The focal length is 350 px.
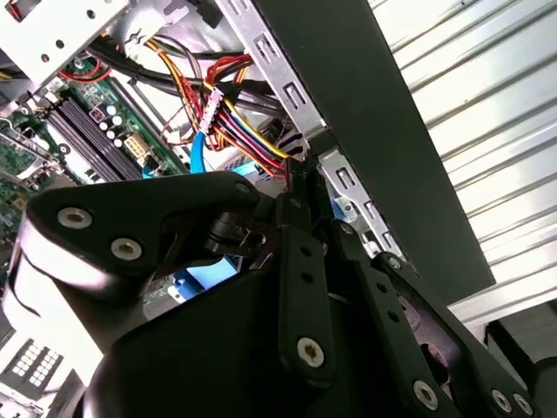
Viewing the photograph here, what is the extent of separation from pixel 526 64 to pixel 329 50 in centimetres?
26.6

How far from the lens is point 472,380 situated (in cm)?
8.4

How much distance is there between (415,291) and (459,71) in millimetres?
275

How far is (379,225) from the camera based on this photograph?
18.6 cm

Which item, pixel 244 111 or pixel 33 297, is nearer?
pixel 33 297

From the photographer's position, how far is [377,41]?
13.8 cm

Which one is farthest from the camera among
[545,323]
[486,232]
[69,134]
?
[545,323]

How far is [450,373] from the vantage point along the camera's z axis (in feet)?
0.306

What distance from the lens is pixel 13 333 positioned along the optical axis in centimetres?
36.5

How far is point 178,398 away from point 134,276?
0.025 meters

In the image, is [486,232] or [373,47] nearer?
[373,47]

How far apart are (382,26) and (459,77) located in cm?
8.7

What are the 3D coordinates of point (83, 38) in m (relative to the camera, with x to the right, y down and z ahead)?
(-0.085, -0.074, 0.149)

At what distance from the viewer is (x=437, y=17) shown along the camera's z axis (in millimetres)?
286

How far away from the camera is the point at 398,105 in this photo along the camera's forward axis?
0.151 metres

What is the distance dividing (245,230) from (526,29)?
32.5 centimetres

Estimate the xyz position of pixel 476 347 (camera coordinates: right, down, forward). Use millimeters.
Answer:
(55, 39, 94)

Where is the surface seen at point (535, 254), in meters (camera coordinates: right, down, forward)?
(0.307, 0.056, 0.405)

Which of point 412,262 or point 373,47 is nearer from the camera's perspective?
point 373,47

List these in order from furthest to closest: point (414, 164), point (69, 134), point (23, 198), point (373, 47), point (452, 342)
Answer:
point (23, 198) → point (69, 134) → point (414, 164) → point (373, 47) → point (452, 342)

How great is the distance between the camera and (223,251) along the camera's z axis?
0.366ft

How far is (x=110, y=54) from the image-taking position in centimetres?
24.1

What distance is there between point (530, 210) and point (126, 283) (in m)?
0.439
